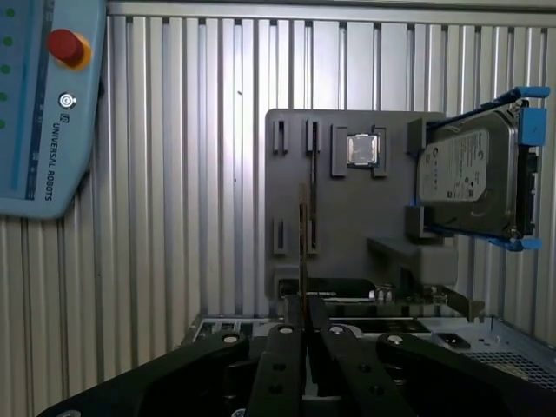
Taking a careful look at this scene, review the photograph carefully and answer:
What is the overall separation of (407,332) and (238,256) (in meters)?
0.198

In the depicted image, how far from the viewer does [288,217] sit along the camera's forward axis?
384mm

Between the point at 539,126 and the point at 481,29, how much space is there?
0.224 meters

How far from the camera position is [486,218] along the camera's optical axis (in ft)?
0.882

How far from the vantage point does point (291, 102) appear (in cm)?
38.6

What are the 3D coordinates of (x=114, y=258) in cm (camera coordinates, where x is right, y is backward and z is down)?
(-18.7, -38.9, 5.2)

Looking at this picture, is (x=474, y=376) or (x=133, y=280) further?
(x=133, y=280)

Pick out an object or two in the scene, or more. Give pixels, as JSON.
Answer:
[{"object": "ram", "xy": [303, 244]}]

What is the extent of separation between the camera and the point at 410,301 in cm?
32.5

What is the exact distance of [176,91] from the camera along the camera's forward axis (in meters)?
0.380

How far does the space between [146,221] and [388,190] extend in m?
0.276

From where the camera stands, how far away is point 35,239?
0.381 m

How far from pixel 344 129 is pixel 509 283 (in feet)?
0.900

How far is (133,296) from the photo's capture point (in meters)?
0.392

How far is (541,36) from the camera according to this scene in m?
0.397

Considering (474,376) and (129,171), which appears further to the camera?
(129,171)

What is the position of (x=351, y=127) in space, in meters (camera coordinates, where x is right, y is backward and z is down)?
(0.081, -0.381, -0.095)
